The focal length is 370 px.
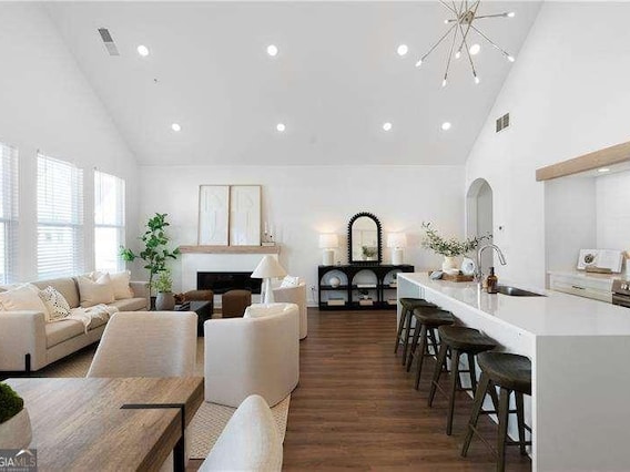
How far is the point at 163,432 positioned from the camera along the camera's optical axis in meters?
1.10

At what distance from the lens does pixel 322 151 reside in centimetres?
711

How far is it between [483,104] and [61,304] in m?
6.69

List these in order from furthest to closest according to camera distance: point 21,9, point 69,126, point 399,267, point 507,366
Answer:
point 399,267 > point 69,126 > point 21,9 > point 507,366

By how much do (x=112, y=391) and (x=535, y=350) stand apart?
1844 mm

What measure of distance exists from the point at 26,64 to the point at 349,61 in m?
4.16

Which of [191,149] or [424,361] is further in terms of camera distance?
[191,149]

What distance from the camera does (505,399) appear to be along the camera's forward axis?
1941 millimetres

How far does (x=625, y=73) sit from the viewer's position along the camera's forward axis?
347 centimetres

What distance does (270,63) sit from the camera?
18.0 ft

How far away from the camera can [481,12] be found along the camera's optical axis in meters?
4.86

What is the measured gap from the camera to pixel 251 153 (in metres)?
7.18

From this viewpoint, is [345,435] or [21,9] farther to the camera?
[21,9]

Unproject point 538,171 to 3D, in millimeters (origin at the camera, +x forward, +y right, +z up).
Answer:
(4765, 2933, 851)

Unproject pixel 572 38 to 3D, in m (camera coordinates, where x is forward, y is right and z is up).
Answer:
(4.17, 2.97, 2.27)

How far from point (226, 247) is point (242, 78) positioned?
3115 millimetres

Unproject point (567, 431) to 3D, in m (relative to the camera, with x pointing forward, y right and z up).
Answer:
(1.74, 1.21, -0.94)

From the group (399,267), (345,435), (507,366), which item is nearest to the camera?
(507,366)

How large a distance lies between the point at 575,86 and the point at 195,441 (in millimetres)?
5145

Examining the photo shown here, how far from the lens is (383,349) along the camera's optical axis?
4467mm

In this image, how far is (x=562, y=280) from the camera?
4385mm

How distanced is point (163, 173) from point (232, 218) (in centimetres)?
171

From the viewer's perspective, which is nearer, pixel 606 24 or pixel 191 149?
pixel 606 24
